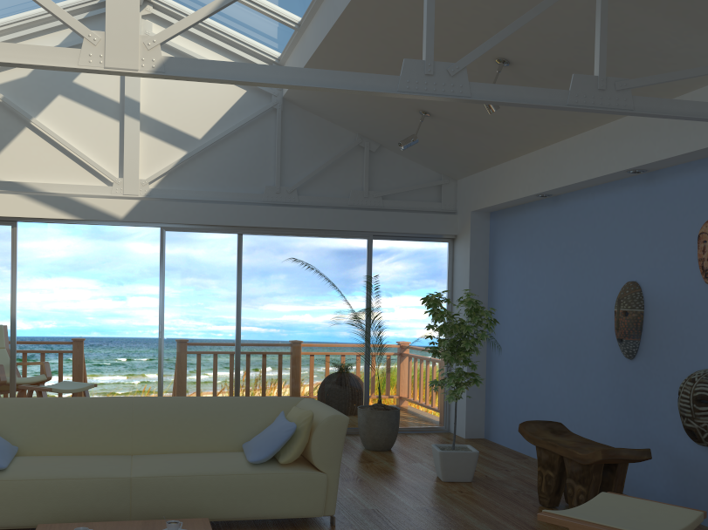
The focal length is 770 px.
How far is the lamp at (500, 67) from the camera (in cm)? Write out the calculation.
Endpoints: (503, 58), (489, 114)
True size ≈ 38.2 cm
Size in the image = √((503 − 489)² + (114 − 58)²) = 58 px
Depth = focal length × true size ÷ size in the image = 770 × 38.2 ÷ 58 = 507.1 cm
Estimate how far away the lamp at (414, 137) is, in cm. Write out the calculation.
Endpoints: (428, 111), (401, 150)
True size ≈ 39.0 cm
Size in the image = √((428 − 401)² + (150 − 111)²) = 47 px
Depth = focal length × true size ÷ size in the image = 770 × 39.0 ÷ 47 = 638.9 cm
